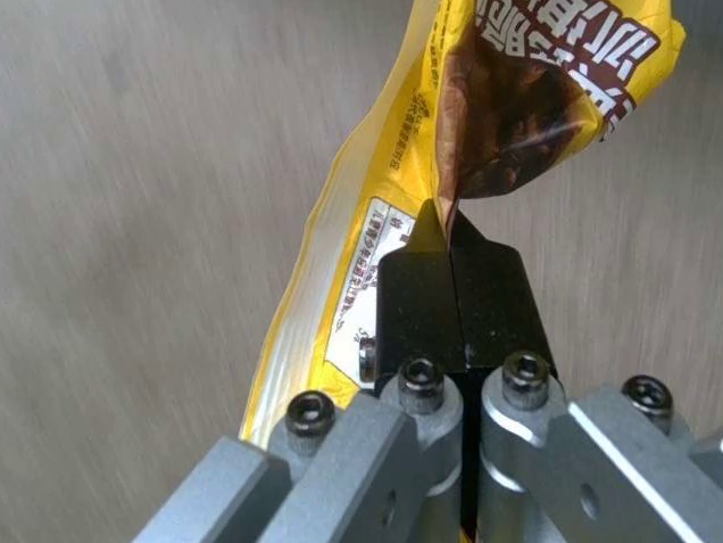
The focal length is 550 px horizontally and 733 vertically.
The range offset of point <335, 280> beyond point <459, 105> is 29 millimeters.
The z-distance from the camera to the crumpled yellow snack wrapper @ <528, 30> is 136 millimeters.
The crumpled yellow snack wrapper @ <528, 30> and point <69, 425> sit about 294 millimeters from each other.
From point <571, 30> to point <335, 280> it is 83 millimeters.
The camera's distance to point <44, 219> comes out to 383 millimeters.
